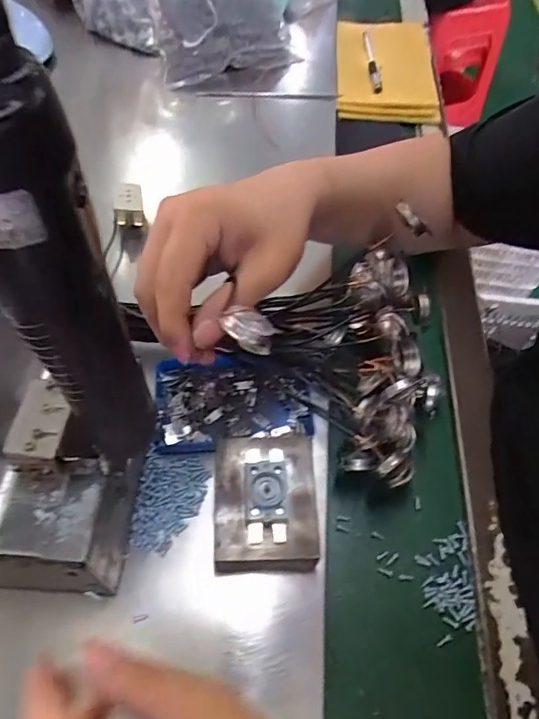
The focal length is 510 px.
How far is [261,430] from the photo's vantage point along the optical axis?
0.377m

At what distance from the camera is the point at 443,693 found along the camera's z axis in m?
0.315

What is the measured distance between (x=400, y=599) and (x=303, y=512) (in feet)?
0.306

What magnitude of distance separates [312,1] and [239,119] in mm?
287

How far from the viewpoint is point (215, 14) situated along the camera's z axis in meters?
0.615

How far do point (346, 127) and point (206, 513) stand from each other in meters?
0.500

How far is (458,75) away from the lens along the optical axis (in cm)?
158.6

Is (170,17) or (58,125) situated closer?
(58,125)

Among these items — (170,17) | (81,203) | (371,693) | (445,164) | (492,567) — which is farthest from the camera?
(170,17)

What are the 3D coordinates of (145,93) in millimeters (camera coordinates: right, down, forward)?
(-152, -326, 629)

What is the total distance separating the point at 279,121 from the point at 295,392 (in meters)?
0.426

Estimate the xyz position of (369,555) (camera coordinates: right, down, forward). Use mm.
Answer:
(69, 136, 354)

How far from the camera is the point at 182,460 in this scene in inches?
14.14

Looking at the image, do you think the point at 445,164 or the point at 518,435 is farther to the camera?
the point at 445,164

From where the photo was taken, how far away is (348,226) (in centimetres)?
37.7

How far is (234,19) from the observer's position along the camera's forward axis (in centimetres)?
62.4

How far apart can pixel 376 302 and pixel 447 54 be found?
1473mm

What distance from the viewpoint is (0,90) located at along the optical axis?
0.111m

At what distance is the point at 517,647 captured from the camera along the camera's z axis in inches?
12.82

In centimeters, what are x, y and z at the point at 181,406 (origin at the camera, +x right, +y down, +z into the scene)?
(-6.5, 3.5, 37.9)

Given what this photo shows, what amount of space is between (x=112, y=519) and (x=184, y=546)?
2.24 inches

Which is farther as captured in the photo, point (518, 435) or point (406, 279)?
point (518, 435)

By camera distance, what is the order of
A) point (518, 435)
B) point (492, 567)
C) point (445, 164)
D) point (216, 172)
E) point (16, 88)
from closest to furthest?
1. point (16, 88)
2. point (492, 567)
3. point (518, 435)
4. point (445, 164)
5. point (216, 172)
